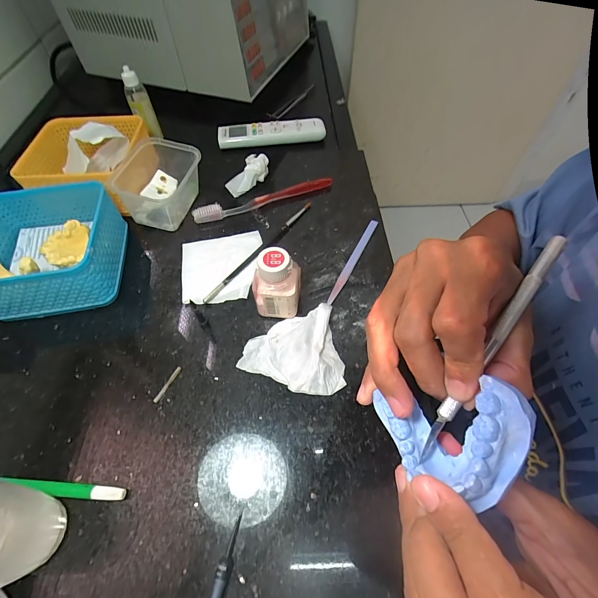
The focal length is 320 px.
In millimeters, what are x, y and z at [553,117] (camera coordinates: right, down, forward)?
(943, -671, 1175)

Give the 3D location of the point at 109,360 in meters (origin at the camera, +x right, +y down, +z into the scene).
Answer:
(-0.181, 0.059, 0.304)

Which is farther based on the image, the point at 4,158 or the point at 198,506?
the point at 4,158

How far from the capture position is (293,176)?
0.448 metres

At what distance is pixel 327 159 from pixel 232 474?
1.434 feet

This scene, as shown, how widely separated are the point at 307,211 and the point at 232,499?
32.2 centimetres

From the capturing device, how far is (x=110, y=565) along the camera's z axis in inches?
8.69

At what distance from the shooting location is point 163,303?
0.339 metres

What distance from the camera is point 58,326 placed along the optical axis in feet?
1.059

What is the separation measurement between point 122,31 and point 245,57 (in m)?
0.206

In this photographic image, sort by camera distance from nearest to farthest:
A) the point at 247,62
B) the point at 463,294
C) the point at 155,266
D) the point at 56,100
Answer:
1. the point at 463,294
2. the point at 155,266
3. the point at 247,62
4. the point at 56,100

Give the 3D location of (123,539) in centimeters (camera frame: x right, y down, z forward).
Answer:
(-12.6, 17.3, 22.8)

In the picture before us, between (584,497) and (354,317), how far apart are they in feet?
0.667

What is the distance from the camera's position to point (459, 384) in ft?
0.496

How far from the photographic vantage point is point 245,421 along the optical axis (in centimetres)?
27.1

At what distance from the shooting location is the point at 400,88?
4.026 ft

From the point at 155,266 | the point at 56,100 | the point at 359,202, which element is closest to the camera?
the point at 155,266

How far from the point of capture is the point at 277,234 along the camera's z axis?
0.392 m

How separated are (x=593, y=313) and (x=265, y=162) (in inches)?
14.64

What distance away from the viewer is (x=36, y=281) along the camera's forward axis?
0.945 feet

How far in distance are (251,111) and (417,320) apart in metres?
0.592

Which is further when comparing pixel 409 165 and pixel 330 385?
pixel 409 165

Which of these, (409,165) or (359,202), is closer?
(359,202)
